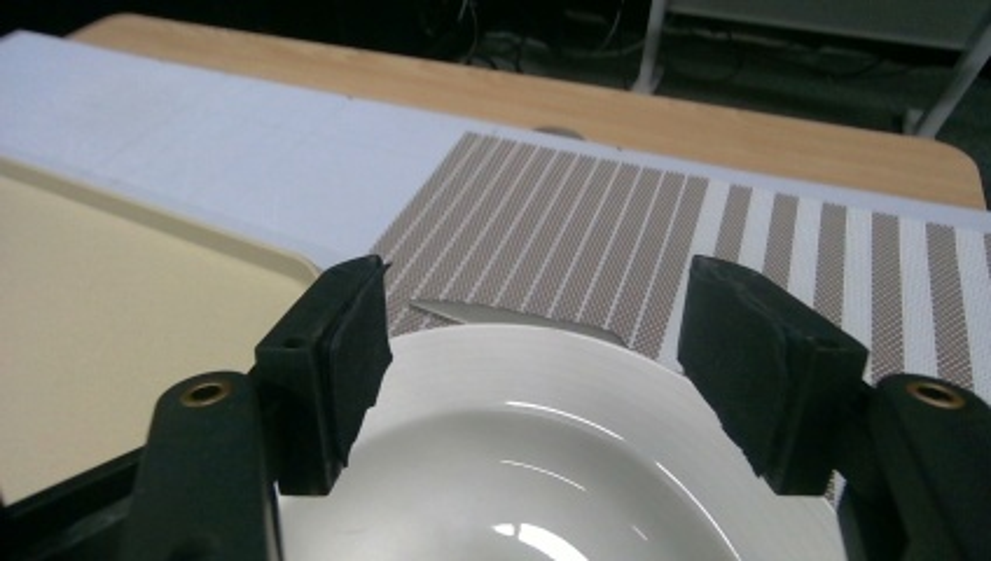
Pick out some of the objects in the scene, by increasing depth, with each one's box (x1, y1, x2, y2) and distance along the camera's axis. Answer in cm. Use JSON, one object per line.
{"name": "white plate", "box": [283, 325, 844, 561], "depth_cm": 17.4}
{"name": "silver knife", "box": [409, 299, 624, 346], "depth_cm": 23.4}
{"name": "beige tray", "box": [0, 159, 318, 503], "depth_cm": 25.2}
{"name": "striped placemat", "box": [374, 133, 991, 400], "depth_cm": 27.0}

